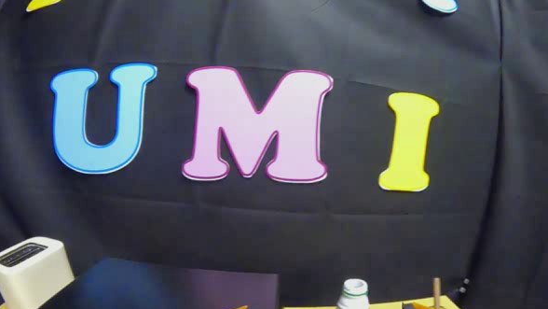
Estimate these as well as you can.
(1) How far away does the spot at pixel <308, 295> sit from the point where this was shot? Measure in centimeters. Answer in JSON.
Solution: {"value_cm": 81.2}
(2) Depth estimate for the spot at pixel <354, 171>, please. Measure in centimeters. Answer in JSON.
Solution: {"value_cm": 81.5}
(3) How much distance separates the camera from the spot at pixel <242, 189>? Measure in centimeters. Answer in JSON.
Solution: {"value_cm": 79.4}
